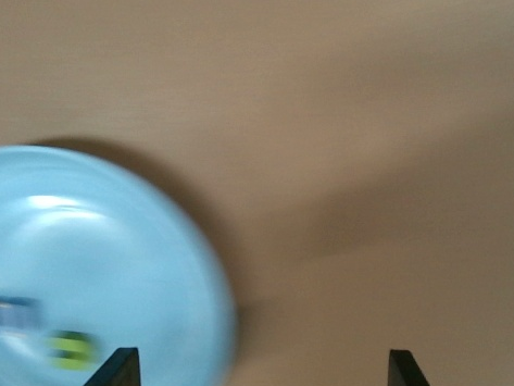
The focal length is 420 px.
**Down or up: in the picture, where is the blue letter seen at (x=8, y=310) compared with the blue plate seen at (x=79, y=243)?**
Down

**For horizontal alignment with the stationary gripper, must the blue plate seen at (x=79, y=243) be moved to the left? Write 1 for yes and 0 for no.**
0

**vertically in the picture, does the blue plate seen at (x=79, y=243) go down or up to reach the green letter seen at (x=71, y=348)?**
Down

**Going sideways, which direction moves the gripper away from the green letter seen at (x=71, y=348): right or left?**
Right

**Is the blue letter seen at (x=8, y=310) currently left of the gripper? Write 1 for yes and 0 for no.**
1

